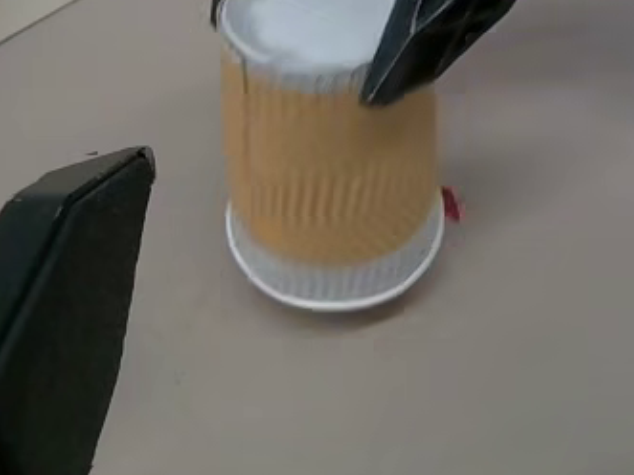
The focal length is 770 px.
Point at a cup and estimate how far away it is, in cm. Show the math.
Position in the image: (336, 219)
Endpoints: (225, 131), (435, 123)
Span in pixels = √((435 − 225)² + (131 − 123)²) = 210 px
Physical span ≈ 5.7 cm
Depth = focal length × physical span ÷ span in pixels = 770 × 5.7 ÷ 210 = 20.9 cm
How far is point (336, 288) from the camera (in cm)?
22.1
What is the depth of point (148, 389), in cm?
21.6
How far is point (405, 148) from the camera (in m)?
0.201
